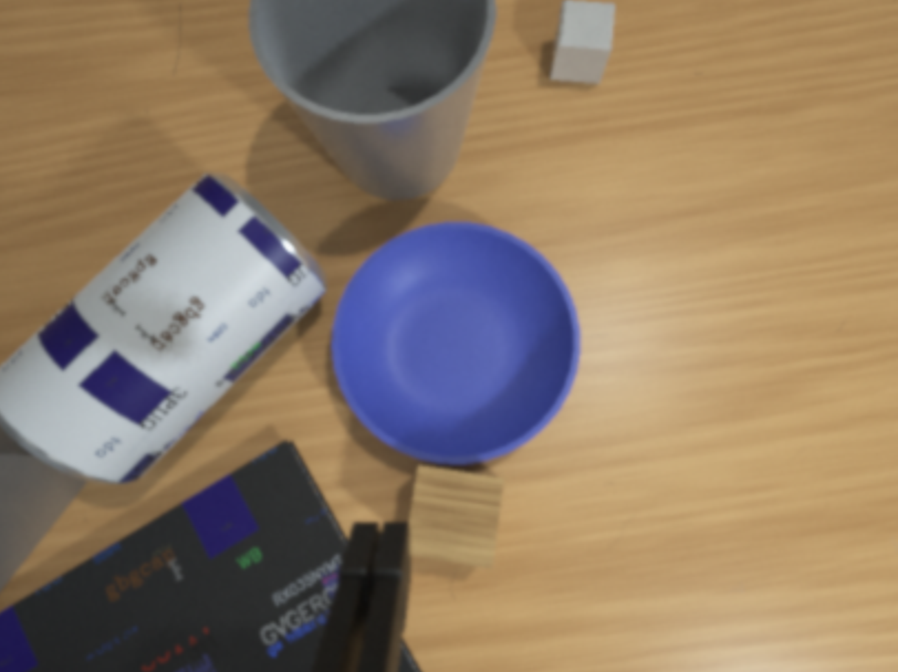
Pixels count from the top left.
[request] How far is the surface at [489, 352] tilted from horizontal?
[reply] ~0 degrees.
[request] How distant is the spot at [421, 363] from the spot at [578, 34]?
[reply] ~6.8 inches.
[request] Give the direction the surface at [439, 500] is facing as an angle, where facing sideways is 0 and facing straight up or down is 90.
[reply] ~90 degrees.
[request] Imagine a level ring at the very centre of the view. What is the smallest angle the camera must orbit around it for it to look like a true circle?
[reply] ~15 degrees.
